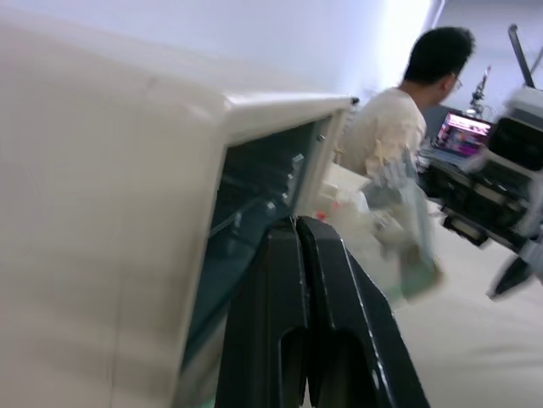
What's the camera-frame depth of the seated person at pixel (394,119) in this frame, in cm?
100.5 centimetres.
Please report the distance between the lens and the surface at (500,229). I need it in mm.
230 millimetres.
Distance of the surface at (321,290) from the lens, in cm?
6.3 centimetres.
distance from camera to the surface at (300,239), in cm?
8.2 centimetres.
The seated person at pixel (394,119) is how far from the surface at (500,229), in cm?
85.1 centimetres.
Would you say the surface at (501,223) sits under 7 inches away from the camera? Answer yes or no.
No.
